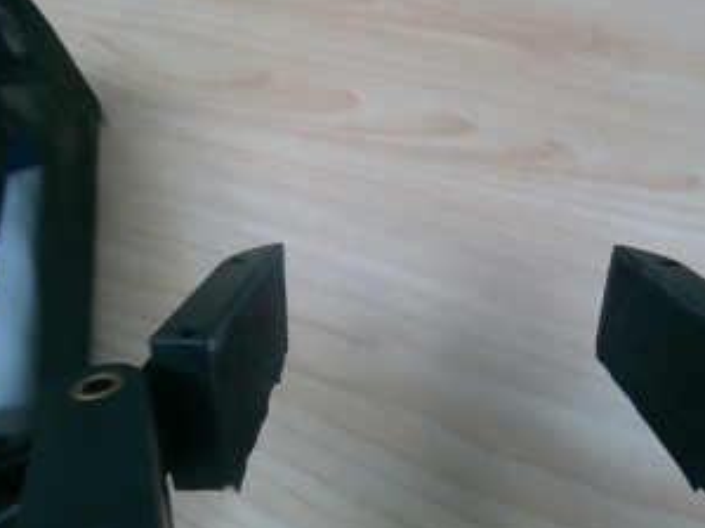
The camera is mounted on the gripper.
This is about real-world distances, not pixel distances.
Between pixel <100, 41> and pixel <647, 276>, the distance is 26 cm.
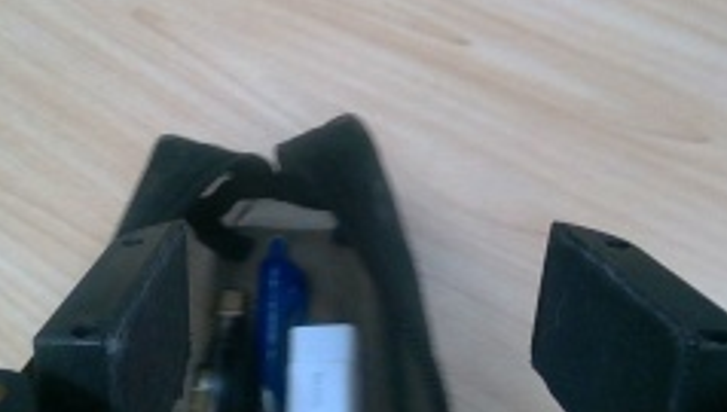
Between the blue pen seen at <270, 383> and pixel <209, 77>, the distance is 14 cm.
